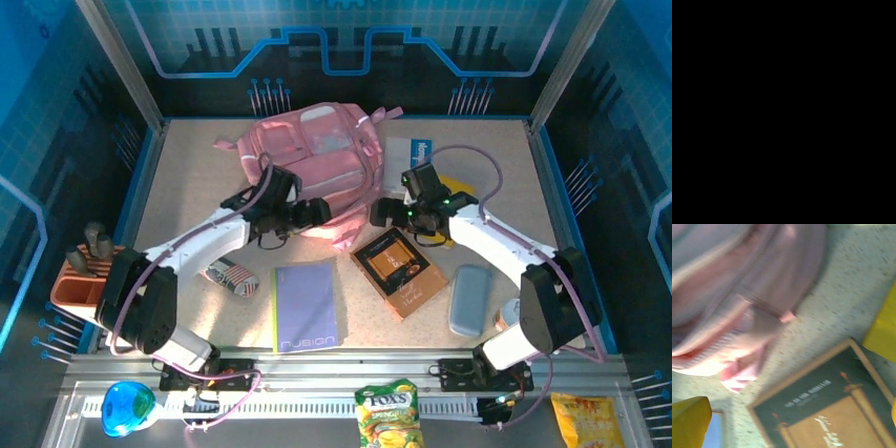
Distance of the student bag near (x=718, y=285) from the gripper fingertips?
(A) 8.9 in (B) 5.8 in
-> B
